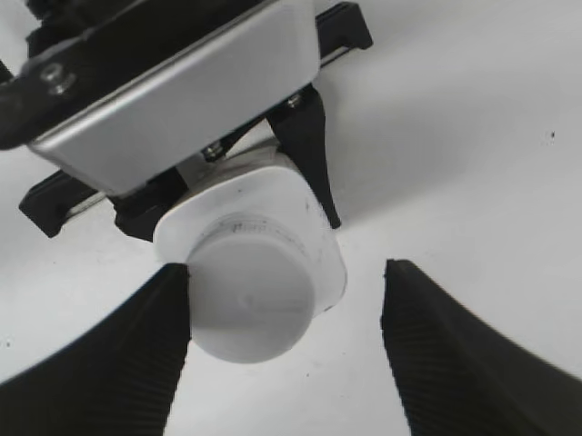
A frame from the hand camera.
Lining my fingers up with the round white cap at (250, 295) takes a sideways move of 1.0cm to the left.
